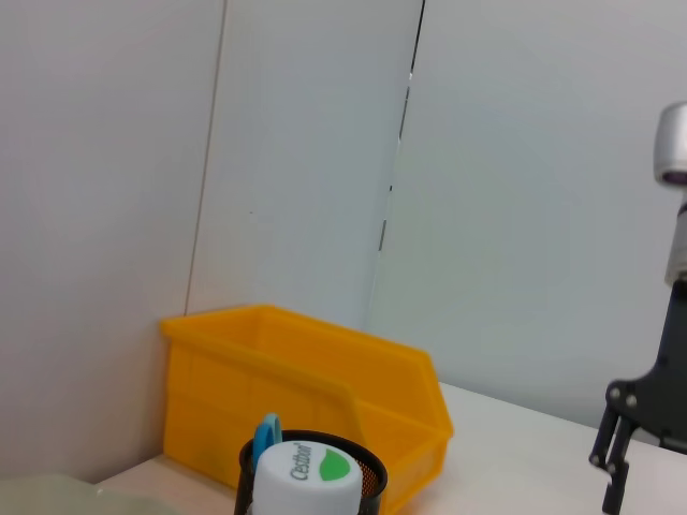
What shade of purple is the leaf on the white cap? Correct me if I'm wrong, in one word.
Green

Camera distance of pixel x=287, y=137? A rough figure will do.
66 cm

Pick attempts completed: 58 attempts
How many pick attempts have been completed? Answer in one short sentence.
58 pick attempts have been completed.

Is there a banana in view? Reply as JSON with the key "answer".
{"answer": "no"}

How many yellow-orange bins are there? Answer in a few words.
Just one bin.

